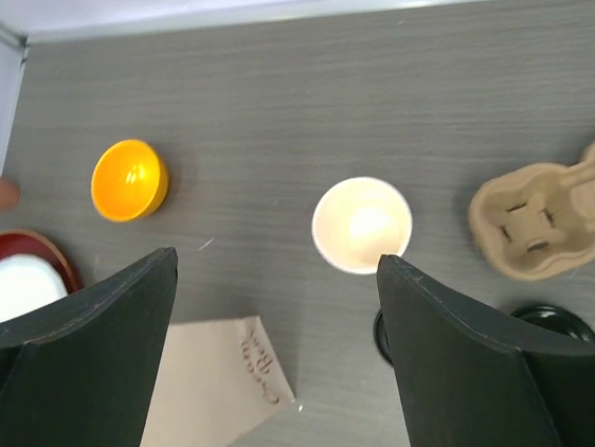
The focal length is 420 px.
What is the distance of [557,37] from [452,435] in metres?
0.534

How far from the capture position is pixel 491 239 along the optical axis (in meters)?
0.410

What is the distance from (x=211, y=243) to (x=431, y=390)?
0.487 m

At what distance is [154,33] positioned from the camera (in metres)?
0.653

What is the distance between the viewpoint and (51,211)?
0.659m

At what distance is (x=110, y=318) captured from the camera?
0.309 feet

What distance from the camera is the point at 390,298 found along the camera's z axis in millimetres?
138

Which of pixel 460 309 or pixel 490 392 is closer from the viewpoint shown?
pixel 490 392

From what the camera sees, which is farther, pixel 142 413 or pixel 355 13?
pixel 355 13

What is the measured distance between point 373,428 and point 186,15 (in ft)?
2.102

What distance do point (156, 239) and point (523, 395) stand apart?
0.579m

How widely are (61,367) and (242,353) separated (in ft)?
1.333

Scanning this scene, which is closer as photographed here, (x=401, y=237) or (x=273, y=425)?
(x=401, y=237)

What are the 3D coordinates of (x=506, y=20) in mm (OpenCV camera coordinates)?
(250, -242, 494)

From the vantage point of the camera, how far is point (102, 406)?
0.299ft

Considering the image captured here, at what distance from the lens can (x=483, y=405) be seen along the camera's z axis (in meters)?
0.076

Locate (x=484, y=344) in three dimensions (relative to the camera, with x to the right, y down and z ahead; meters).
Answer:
(0.033, 0.022, 0.075)

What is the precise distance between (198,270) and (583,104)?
0.500 m

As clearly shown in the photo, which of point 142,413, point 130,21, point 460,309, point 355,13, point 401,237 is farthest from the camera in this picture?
point 130,21

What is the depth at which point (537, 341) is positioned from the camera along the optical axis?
75 mm

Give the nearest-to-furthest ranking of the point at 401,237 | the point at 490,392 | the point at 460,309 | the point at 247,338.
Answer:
the point at 490,392, the point at 460,309, the point at 401,237, the point at 247,338

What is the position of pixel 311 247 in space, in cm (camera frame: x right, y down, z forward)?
(1.7, 3.0, 52.2)

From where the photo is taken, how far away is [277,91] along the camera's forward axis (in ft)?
1.868
